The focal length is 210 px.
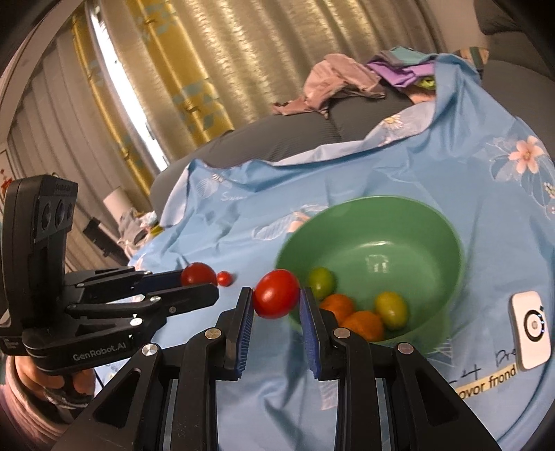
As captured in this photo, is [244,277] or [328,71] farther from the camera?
[328,71]

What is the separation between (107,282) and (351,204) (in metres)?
0.292

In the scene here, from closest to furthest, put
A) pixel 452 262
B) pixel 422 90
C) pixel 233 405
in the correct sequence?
pixel 452 262
pixel 233 405
pixel 422 90

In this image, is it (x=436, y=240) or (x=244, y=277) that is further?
(x=244, y=277)

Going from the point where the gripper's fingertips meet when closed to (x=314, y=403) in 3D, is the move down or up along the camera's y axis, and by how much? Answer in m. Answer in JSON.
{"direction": "down", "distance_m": 0.128}

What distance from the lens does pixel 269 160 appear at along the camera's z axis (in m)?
0.632

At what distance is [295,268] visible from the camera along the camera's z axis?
26.9cm

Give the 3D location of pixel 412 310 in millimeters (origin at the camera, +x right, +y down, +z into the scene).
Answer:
(153, 81, 195)

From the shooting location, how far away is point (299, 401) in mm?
170

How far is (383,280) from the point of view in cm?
24.6

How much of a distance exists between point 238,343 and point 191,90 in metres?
1.212

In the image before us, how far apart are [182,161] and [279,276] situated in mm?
806

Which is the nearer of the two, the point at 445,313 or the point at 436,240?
the point at 445,313

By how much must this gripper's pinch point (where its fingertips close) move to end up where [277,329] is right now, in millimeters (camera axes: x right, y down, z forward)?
(0, 70, 105)

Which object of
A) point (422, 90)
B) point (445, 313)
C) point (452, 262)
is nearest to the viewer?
point (445, 313)

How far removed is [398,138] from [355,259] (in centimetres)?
41.3

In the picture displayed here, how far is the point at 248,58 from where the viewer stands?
774 millimetres

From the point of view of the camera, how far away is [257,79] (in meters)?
0.852

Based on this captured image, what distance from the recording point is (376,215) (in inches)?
10.63

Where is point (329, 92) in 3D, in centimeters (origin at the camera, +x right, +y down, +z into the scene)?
(15.6, -42.7, 50.8)

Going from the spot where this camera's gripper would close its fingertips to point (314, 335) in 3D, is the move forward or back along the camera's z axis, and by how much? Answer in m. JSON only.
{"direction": "back", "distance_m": 0.049}

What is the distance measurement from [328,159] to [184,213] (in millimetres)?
541

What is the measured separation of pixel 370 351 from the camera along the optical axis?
0.064 meters

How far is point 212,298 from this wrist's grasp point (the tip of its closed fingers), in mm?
51

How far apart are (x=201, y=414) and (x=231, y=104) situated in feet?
3.898

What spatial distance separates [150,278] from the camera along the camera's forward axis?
147 mm

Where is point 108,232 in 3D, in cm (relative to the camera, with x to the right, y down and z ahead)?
(-121.2, -3.9, 119.2)
